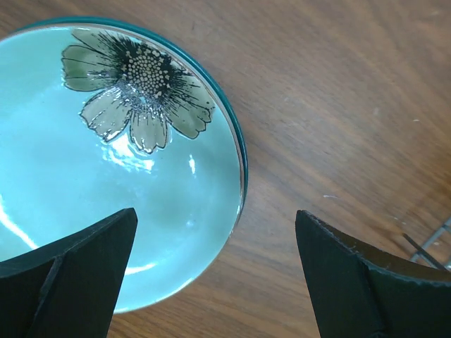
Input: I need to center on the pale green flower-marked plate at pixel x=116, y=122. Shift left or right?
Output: left
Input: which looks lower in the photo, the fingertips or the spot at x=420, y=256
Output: the spot at x=420, y=256
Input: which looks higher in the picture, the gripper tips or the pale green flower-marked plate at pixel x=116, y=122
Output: the pale green flower-marked plate at pixel x=116, y=122
